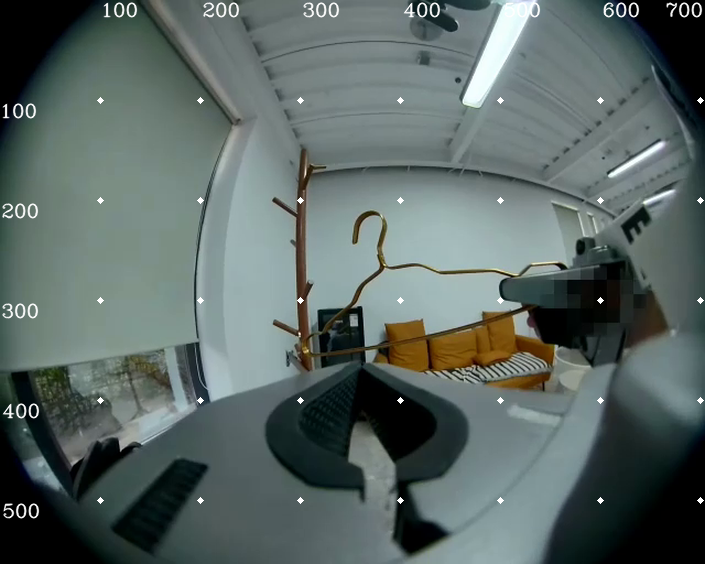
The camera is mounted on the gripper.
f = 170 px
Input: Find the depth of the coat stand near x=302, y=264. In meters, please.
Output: 0.52
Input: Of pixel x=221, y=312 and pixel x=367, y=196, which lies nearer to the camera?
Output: pixel x=221, y=312
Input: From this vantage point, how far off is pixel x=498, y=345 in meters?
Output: 1.38
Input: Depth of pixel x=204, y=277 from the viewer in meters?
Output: 0.78
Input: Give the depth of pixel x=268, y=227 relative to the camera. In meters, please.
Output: 1.25
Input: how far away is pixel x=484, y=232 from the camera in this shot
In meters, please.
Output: 1.70
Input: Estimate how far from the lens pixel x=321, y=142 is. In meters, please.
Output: 1.62
